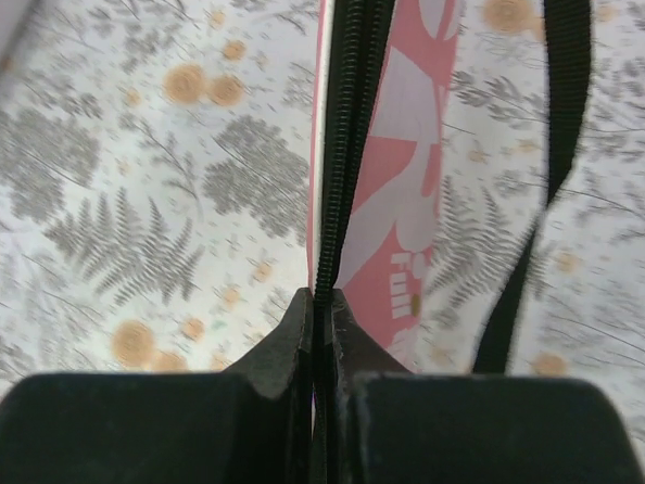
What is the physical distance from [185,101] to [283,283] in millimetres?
190

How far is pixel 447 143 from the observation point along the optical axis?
0.349 meters

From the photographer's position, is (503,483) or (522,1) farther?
(522,1)

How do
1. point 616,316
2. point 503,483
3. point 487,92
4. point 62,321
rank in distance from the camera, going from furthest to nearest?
point 62,321 → point 487,92 → point 616,316 → point 503,483

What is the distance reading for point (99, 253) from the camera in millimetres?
381

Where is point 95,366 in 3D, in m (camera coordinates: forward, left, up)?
(0.369, 0.199, -0.109)

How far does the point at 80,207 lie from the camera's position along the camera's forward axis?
15.32 inches

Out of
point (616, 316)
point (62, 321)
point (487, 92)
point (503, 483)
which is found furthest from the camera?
point (62, 321)

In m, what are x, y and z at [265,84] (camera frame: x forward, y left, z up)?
(0.378, 0.051, 0.140)

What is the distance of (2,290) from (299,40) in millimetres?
356

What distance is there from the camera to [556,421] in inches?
1.22

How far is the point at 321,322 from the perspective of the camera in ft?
0.369

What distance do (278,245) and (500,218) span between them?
0.592 feet

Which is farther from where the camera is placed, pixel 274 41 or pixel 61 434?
pixel 274 41

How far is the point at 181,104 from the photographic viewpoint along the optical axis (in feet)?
1.268

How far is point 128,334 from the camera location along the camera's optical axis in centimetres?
36.8

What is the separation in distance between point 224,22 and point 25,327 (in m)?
0.334

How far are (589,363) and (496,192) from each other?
0.146m

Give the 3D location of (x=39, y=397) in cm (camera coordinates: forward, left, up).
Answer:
(3.3, 2.2, -1.2)

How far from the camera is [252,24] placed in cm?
38.6

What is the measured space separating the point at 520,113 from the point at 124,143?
0.347m

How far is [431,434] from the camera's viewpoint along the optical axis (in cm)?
3.1

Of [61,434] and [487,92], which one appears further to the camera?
[487,92]
